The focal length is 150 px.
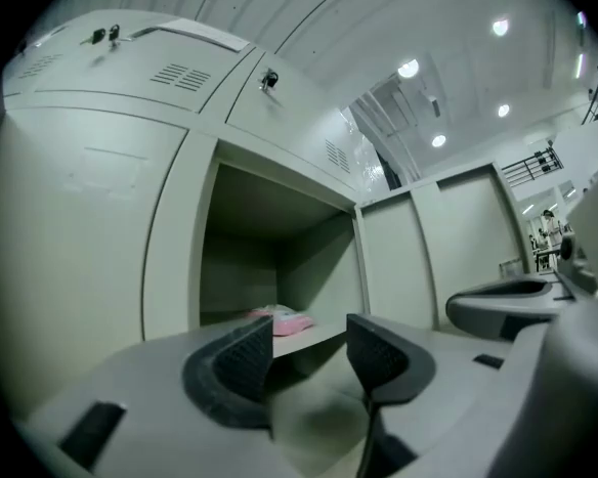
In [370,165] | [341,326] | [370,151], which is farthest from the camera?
[370,151]

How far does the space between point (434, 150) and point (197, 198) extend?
6451mm

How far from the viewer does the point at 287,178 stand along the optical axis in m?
0.198

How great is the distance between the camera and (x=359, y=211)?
0.266 m

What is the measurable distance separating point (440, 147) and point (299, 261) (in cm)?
633.0

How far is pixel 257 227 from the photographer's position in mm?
400

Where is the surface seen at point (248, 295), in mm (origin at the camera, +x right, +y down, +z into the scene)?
(-170, 187, 489)

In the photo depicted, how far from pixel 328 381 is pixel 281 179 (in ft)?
1.485

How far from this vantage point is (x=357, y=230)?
0.268 meters

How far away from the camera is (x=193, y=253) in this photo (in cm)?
10.4

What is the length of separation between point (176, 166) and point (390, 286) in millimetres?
305

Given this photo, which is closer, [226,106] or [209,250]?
[226,106]

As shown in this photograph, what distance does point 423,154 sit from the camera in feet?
12.642

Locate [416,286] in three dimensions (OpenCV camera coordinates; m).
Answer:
(0.174, 0.071, 0.189)

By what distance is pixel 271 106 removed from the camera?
0.200 meters

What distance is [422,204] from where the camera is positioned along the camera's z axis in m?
0.191

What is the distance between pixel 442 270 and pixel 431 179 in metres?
0.139

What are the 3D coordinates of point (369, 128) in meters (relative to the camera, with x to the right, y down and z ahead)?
(1.703, -2.786, 3.147)

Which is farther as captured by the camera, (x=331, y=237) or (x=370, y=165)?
(x=370, y=165)

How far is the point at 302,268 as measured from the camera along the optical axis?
44.8cm

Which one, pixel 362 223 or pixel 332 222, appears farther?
pixel 332 222

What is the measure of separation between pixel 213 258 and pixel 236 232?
0.115m

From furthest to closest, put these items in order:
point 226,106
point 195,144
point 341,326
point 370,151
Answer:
point 370,151 → point 341,326 → point 226,106 → point 195,144
